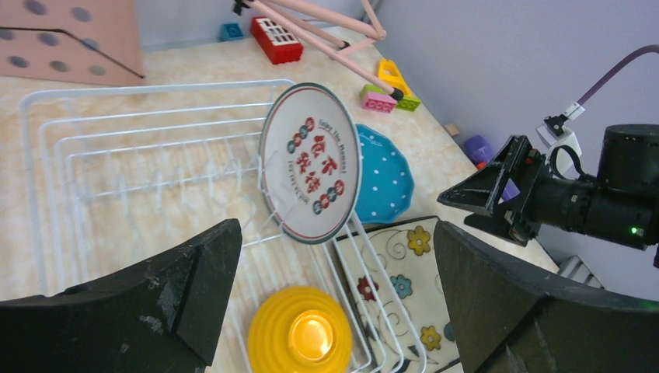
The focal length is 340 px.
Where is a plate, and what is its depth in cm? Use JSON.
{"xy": [312, 163], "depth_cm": 43.4}
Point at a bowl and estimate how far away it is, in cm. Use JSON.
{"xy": [307, 334], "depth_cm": 35.6}
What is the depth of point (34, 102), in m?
0.449
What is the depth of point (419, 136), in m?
0.698
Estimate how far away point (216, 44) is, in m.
0.621
